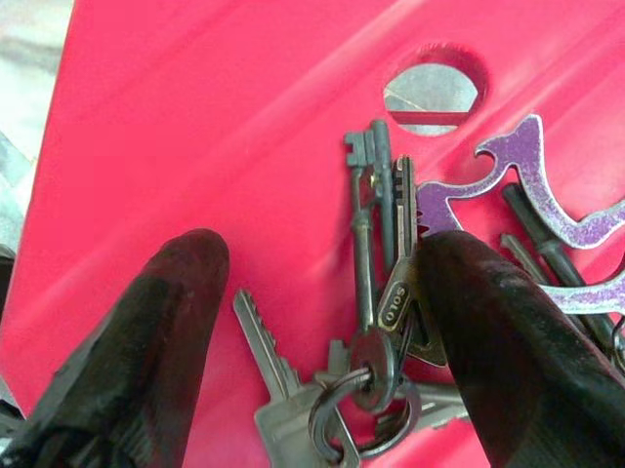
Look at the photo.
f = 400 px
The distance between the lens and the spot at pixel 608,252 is 10.2 centimetres.
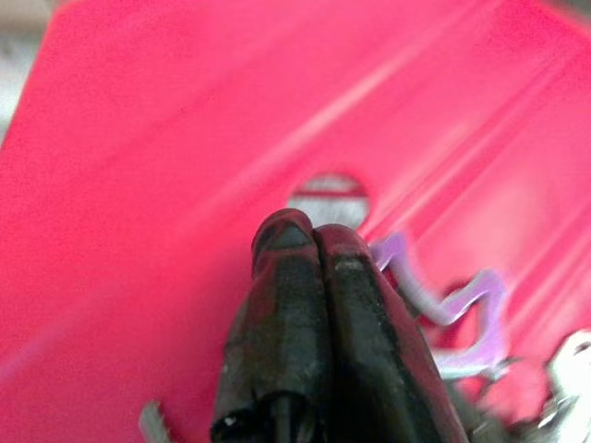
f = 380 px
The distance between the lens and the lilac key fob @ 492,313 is 11.2 centimetres.
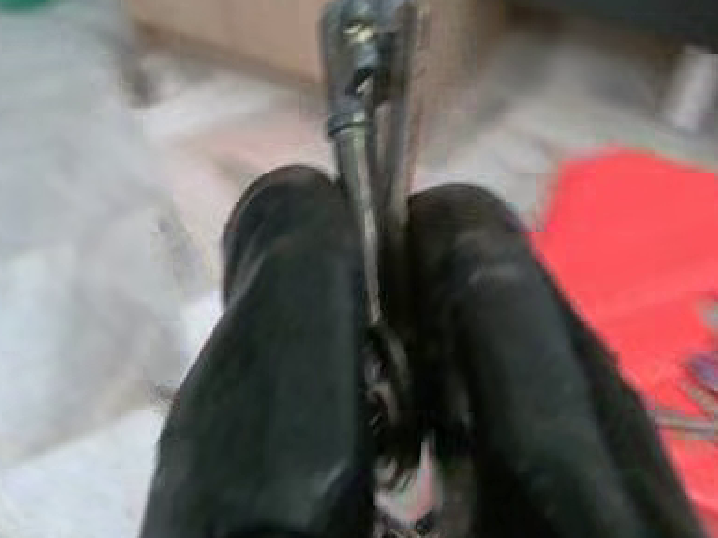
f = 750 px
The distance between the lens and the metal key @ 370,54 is 9.9 centimetres.
